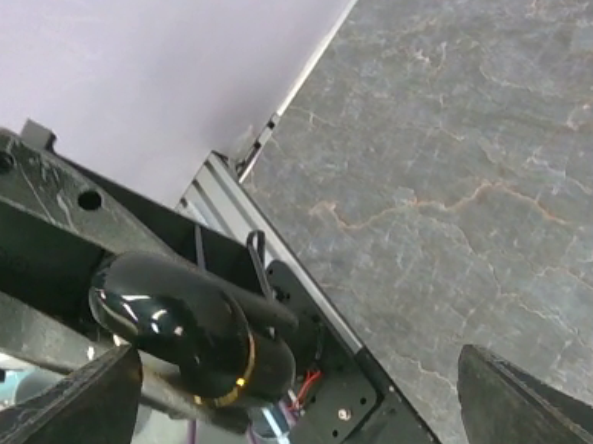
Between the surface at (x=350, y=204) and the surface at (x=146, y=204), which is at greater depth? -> The surface at (x=350, y=204), I'd say.
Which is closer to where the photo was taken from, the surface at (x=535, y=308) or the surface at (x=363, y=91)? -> The surface at (x=535, y=308) is nearer the lens.
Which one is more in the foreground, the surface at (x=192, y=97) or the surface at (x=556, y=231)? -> the surface at (x=556, y=231)
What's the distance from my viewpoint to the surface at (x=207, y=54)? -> Its depth is about 701 mm.
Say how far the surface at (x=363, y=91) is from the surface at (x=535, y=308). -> Roughly 289 mm.
